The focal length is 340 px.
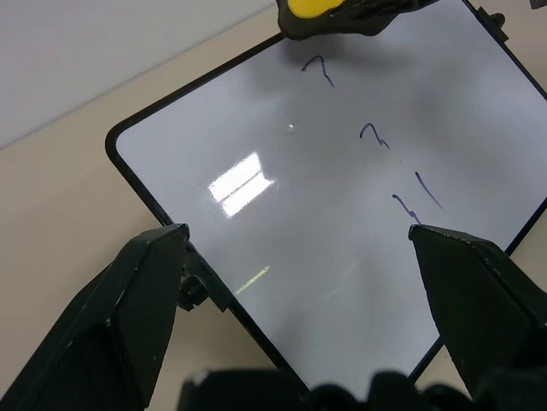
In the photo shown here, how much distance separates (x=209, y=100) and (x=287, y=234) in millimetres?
69

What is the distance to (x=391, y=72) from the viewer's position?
0.661 ft

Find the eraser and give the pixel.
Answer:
(314, 8)

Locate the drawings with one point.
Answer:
[419, 177]

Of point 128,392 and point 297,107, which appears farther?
point 297,107

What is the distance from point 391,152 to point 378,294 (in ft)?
0.241

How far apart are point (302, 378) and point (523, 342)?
9.1 cm

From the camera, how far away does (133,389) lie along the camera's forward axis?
66mm

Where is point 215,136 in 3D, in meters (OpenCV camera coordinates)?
(-0.025, -0.031, 0.148)

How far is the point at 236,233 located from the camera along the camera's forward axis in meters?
0.140

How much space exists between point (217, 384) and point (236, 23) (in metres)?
0.477

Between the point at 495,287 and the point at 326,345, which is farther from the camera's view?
the point at 326,345

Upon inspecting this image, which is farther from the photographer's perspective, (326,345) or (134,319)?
(326,345)

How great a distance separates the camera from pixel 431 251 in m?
0.093

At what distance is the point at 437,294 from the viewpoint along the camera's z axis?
0.089 meters

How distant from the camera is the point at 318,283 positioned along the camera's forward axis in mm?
145

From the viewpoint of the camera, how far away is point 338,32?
0.183m

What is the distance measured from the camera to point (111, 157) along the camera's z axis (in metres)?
0.132

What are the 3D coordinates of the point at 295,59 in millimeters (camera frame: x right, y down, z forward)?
(12, -77, 174)
